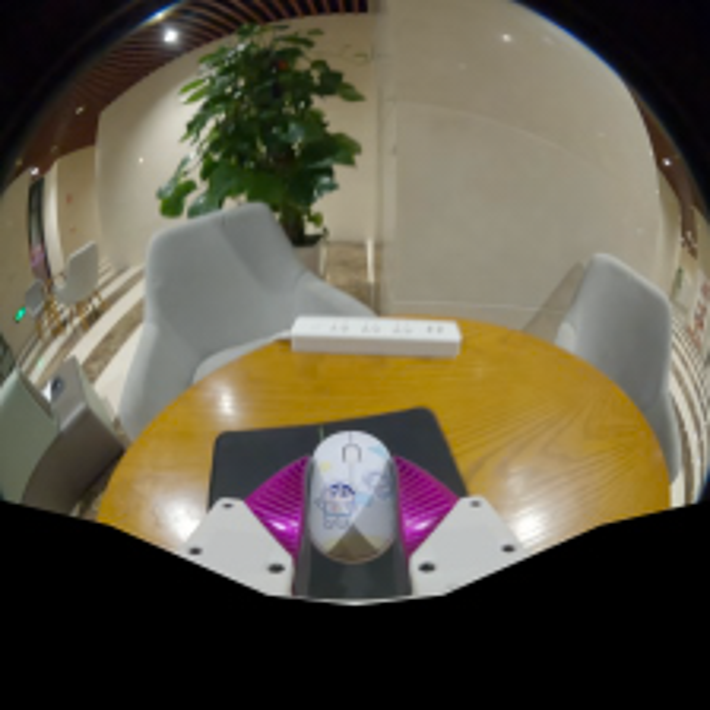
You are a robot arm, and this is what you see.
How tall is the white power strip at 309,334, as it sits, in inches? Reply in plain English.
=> The white power strip at 309,334 stands 1.2 inches high.
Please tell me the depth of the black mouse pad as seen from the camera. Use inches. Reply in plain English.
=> In this image, the depth of the black mouse pad is roughly 9.8 inches.
